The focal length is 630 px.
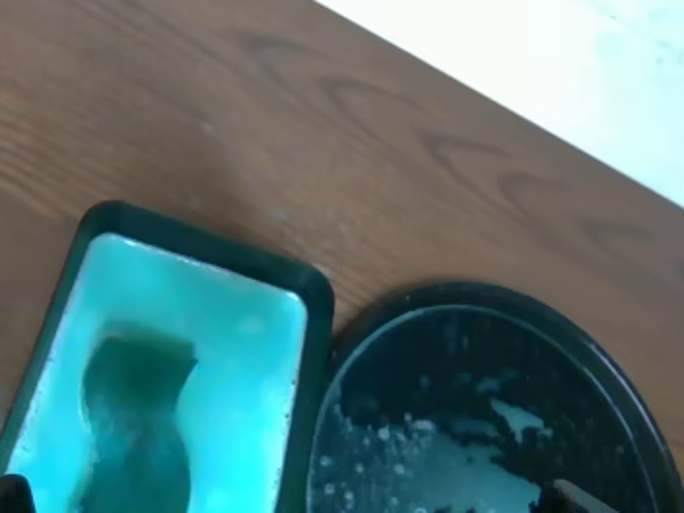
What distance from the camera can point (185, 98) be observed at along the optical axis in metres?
0.53

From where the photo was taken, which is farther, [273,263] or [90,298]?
[273,263]

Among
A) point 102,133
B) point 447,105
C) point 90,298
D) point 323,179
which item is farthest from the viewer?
point 447,105

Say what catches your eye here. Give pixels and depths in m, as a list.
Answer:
- black tray (622, 422): 0.573 m

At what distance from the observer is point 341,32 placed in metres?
0.64

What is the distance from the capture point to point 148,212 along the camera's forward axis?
0.46 metres

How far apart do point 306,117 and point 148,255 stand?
0.21 metres

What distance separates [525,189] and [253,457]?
1.317ft

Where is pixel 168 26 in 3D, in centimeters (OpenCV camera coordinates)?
(-15.4, -20.2, 55.2)

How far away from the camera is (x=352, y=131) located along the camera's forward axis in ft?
1.95

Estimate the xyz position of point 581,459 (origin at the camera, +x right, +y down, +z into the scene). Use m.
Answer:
(0.202, 0.173, 0.545)

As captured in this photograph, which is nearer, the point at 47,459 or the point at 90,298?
the point at 47,459

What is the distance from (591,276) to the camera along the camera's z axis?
0.65m

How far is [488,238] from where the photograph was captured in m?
0.61

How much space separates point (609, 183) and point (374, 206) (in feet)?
1.01

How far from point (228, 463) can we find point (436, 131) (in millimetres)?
388

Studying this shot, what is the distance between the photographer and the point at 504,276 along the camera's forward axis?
1.971 ft

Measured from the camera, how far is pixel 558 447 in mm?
538
